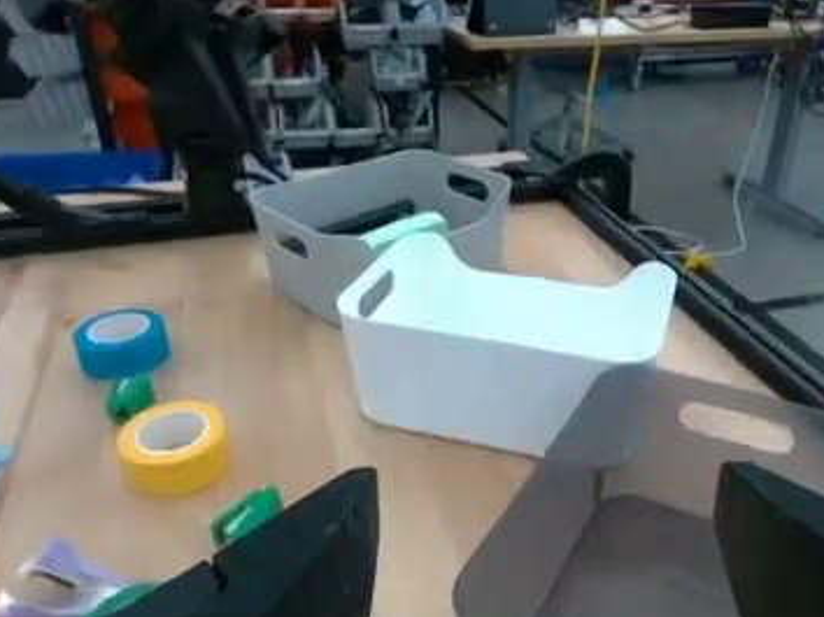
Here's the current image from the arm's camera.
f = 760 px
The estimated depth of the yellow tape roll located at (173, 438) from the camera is 461 mm.
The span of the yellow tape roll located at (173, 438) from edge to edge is 61 mm.
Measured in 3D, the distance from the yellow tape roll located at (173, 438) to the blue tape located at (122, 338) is 128 mm.
